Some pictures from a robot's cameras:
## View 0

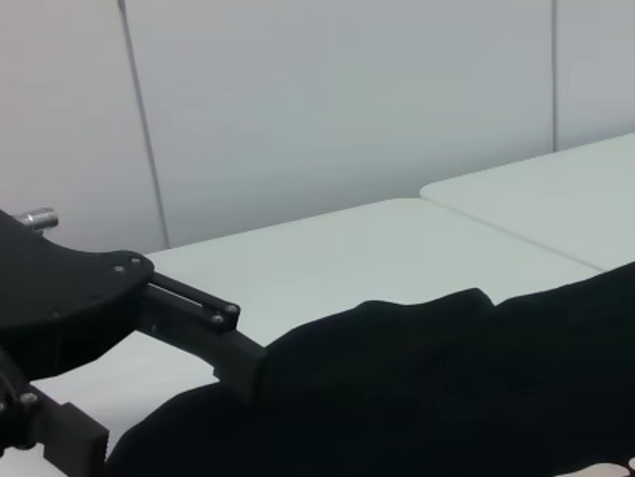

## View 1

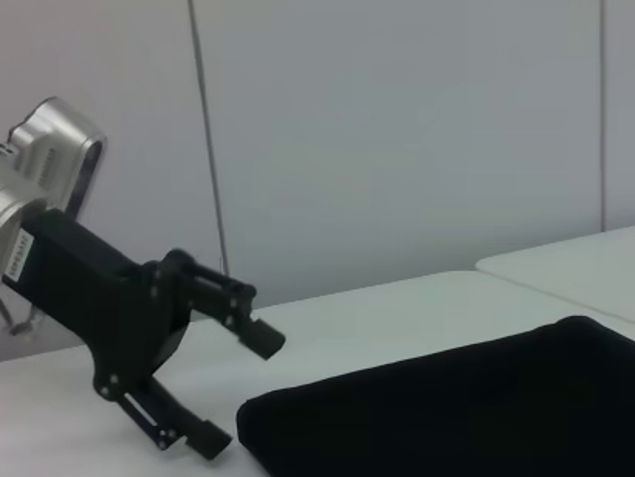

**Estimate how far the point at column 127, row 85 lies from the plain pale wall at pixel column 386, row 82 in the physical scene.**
23 centimeters

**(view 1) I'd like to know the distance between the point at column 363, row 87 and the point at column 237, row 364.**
32 centimeters

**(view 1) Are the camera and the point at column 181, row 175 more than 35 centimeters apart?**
yes

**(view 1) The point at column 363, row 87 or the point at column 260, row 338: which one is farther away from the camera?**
the point at column 363, row 87

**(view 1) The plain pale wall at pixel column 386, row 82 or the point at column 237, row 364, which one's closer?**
the point at column 237, row 364

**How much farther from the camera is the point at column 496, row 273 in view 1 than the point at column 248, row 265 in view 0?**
12 centimeters

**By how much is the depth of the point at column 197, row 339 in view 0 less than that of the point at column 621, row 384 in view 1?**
13 centimeters

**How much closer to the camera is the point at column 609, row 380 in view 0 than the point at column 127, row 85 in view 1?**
33 centimeters

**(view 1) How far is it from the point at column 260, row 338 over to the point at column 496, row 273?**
40 centimeters

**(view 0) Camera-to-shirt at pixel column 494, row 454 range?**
42 centimeters

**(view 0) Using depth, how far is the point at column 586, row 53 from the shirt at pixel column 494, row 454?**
62 centimeters

